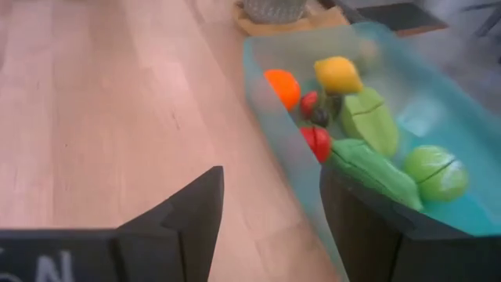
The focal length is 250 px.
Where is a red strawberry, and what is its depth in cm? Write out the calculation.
Location: (308, 102)
Endpoints: (302, 113), (315, 91)
Span in pixels = √((315 − 302)² + (113 − 91)²) = 26 px
Physical span ≈ 2.9 cm
Depth = focal length × physical span ÷ span in pixels = 250 × 2.9 ÷ 26 = 27.9 cm
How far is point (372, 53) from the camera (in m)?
0.332
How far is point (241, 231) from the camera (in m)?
0.212
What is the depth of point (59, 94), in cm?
27.4
